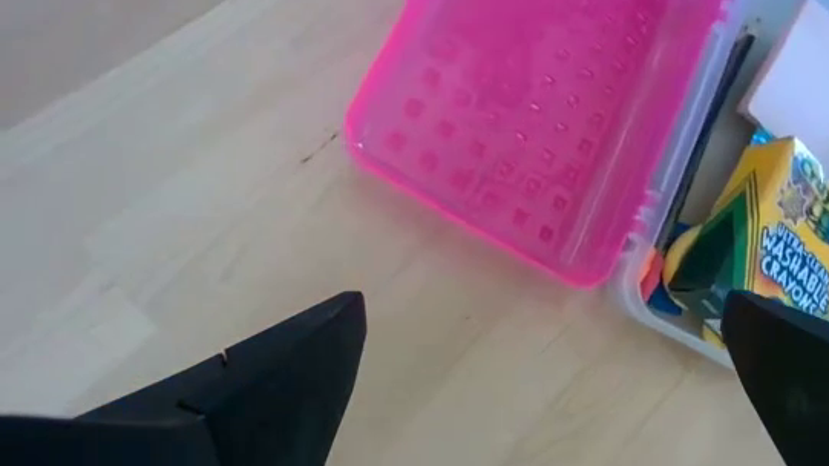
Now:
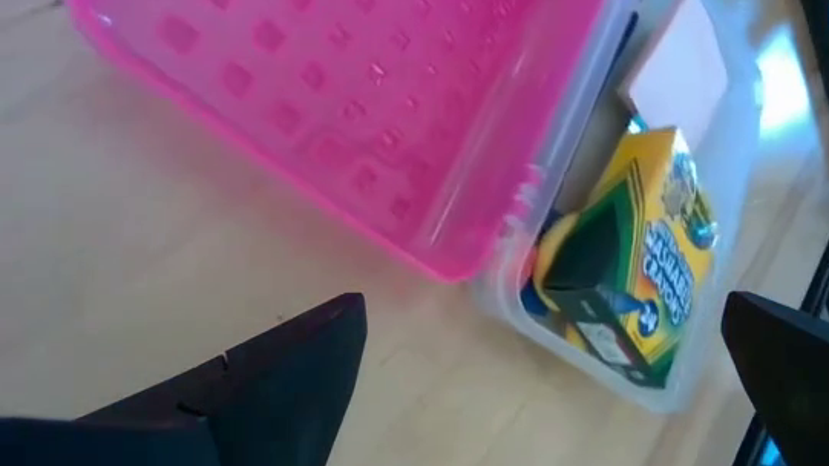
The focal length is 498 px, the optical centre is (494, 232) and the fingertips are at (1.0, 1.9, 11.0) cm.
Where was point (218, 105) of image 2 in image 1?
[419, 179]
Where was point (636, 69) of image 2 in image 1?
[754, 87]
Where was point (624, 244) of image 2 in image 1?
[739, 248]
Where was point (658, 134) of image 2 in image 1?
[776, 145]
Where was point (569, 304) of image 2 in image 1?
[694, 303]
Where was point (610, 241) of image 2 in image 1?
[726, 247]
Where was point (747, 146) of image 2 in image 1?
out of view
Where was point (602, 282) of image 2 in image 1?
[717, 283]
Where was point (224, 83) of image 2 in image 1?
[422, 165]
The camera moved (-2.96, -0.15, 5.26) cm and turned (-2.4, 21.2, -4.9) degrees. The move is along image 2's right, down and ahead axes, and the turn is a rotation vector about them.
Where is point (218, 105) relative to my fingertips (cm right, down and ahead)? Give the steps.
Same point in image 1: (419, 179)
Lens distortion: small, but the shift is too small to rely on once the turn is undone
Estimated depth ≈ 14.0 cm
Right of the camera = (x - centre x) · depth / focal length = (218 - 494) · 14.0 / 498 = -7.8 cm
Down from the camera = (y - centre y) · depth / focal length = (105 - 232) · 14.0 / 498 = -3.6 cm
Offset = (right, down, depth) - fingertips = (-7.8, -3.6, 14.0) - (1.0, 1.9, 11.0) = (-8.8, -5.5, 3.0) cm
Between the fingers? no
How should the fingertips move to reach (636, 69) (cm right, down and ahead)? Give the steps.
Same point in image 1: (754, 87)
Lens distortion: small
Without the rotation = (754, 87) rotated by (2.4, -21.2, 4.9) degrees = (562, 95)
Shift in x = 562 - 636 = -74 px
Pixels from centre = 562 - 494 = 68 px
Depth = (focal length · move right - pixels from centre · move ahead) / shift = (498 · (-2.96) - 68 · 5.26) / (-74) = (-1474.08 - 357.68) / (-74) = -1831.76 / (-74) = 24.8 cm
Right of the camera = (x - centre x) · depth / focal length = (636 - 494) · 24.8 / 498 = 7.1 cm
Down from the camera = (y - centre y) · depth / focal length = (69 - 232) · 24.8 / 498 = -8.1 cm
Offset = (right, down, depth) - fingertips = (7.1, -8.1, 24.8) - (1.0, 1.9, 11.0) = (6.1, -10.0, 13.8) cm
Between the fingers? no
